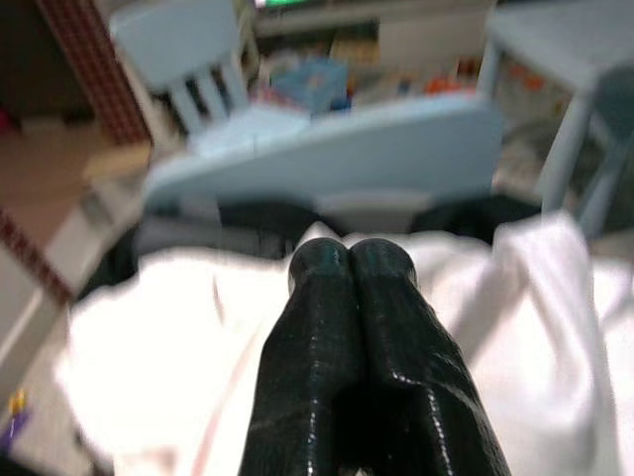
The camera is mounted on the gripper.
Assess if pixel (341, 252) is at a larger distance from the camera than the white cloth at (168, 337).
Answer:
Nope
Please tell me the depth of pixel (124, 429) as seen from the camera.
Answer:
Measured from the camera, pixel (124, 429) is 21.8cm away.
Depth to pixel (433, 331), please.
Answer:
Pixel (433, 331) sits 6.3cm from the camera.
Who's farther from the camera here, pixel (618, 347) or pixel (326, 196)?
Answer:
Between pixel (326, 196) and pixel (618, 347), the one that lies farther from the camera is pixel (326, 196).
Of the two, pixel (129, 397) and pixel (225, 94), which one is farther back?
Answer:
As for pixel (129, 397) and pixel (225, 94), the farther away is pixel (225, 94).
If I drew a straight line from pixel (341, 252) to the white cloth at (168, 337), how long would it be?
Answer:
Measured in 3D, the distance from pixel (341, 252) to the white cloth at (168, 337) is 19.8cm.
